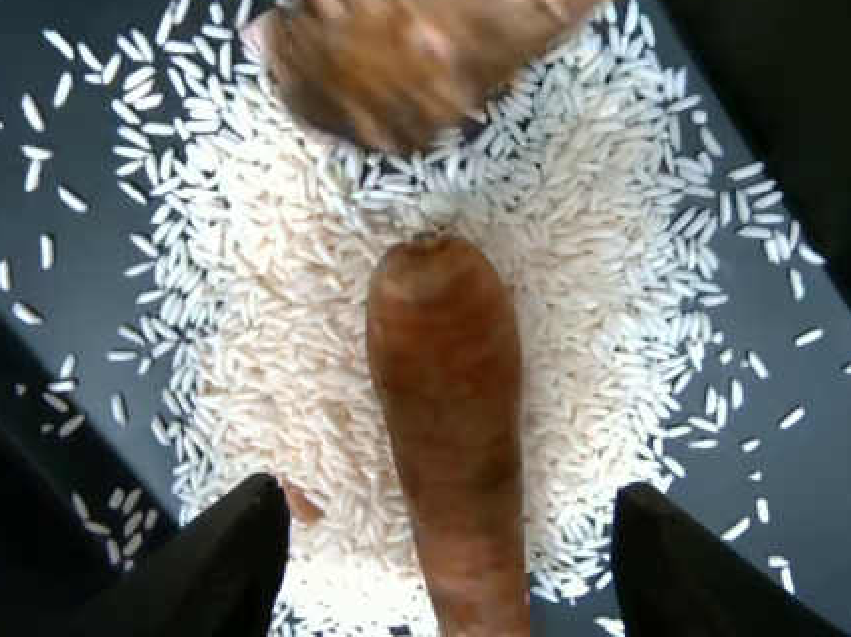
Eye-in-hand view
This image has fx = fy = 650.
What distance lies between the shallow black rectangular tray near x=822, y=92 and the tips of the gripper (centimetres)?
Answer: 9.0
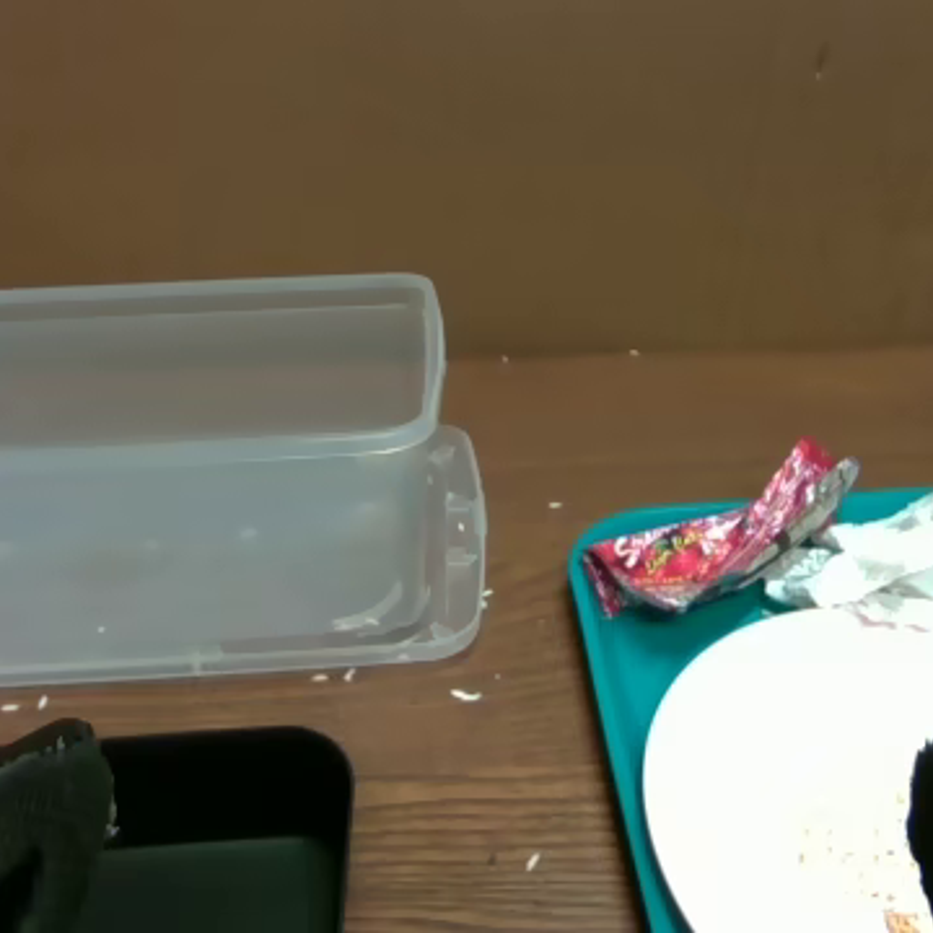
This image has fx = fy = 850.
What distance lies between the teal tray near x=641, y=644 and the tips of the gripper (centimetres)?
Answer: 26.2
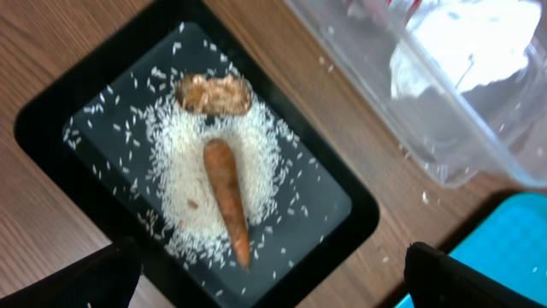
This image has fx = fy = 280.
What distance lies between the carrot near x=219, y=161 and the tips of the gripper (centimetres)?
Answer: 15.0
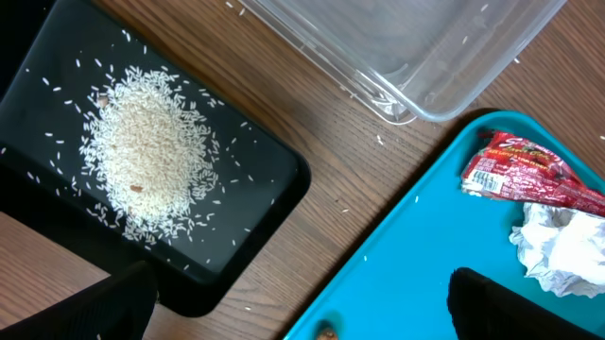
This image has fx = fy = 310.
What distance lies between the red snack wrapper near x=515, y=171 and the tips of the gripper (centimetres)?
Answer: 26.2
